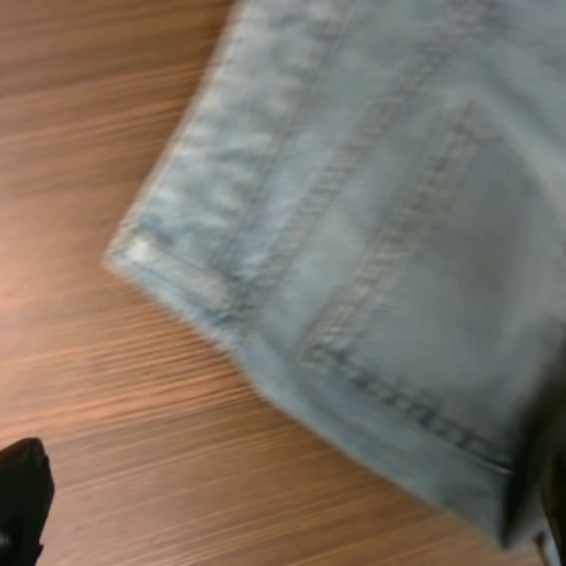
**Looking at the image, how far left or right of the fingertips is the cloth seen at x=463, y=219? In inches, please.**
3.0 to the right

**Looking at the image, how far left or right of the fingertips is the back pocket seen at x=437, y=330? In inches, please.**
2.6 to the right

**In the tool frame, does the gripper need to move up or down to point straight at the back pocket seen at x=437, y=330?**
down

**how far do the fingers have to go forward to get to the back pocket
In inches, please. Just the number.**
5.4

